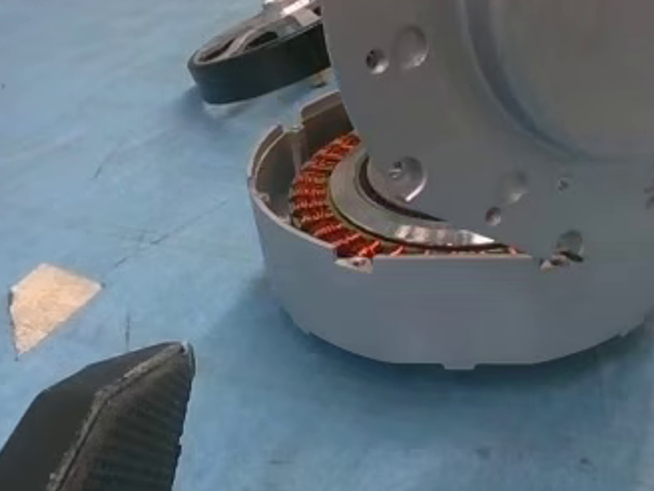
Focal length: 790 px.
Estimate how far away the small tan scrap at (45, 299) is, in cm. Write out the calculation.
Real span ≈ 2.2 cm
Edges: (10, 327), (79, 274)
Span in pixels = √((79 - 10)² + (327 - 274)²) = 87 px
Distance = focal length · real span / span in pixels = 790 · 2.2 / 87 = 20.0 cm
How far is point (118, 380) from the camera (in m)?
0.087
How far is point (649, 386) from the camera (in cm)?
15.2
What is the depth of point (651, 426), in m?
0.144
